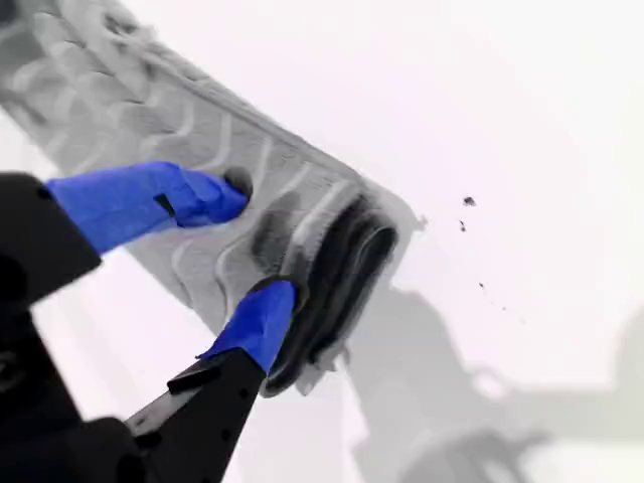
pixel <442, 137> depth estimate (centimetres)	16.7
depth at pixel <568, 179> (centimetres)	14.9
pixel <378, 288> observed depth (centimetres)	18.8
pixel <378, 288> to pixel <568, 179> dist (centimetres)	8.0
pixel <442, 137> to pixel <627, 310> dist (centimetres)	8.3
pixel <545, 79> distance from viewpoint (centimetres)	14.7
Euclidean distance pixel <501, 69> to pixel <545, 79> (centimetres)	1.4
